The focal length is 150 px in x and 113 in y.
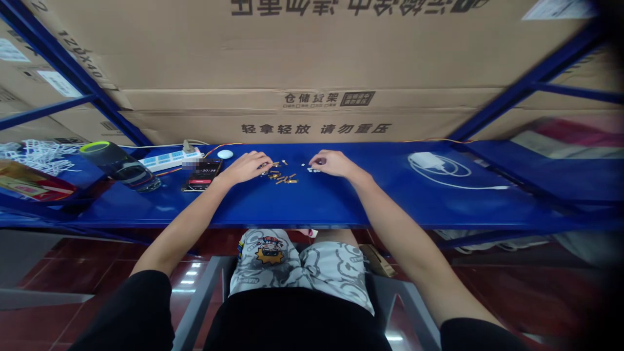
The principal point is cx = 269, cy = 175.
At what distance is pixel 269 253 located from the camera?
0.486 meters

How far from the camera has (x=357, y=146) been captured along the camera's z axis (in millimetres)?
607

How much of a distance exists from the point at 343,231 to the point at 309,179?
1.056ft

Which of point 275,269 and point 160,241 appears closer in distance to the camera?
point 160,241

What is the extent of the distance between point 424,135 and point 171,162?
873 millimetres

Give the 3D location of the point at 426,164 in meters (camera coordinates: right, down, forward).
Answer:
(0.467, -0.044, 0.460)

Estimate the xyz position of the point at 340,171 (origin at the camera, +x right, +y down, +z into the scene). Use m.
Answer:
(0.170, -0.014, 0.366)

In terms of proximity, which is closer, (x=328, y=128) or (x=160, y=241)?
(x=160, y=241)

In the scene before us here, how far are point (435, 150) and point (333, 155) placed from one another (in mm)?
487

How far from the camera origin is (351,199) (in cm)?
46.4

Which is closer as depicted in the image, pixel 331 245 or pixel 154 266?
pixel 154 266

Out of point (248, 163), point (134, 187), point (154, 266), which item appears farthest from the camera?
point (134, 187)

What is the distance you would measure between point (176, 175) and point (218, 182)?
20.3cm

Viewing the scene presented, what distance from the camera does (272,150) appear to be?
0.573 metres

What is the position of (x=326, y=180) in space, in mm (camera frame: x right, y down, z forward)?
(165, 18, 443)

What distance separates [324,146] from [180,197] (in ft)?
1.850

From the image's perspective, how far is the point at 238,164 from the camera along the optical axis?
1.268 feet

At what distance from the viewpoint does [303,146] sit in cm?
60.8

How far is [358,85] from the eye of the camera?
38.7 cm

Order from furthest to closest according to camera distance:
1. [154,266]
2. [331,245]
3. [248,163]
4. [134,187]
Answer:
[331,245], [134,187], [248,163], [154,266]

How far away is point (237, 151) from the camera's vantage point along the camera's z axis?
0.554m

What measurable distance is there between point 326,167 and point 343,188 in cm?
12.0

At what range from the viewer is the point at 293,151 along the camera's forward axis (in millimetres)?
571
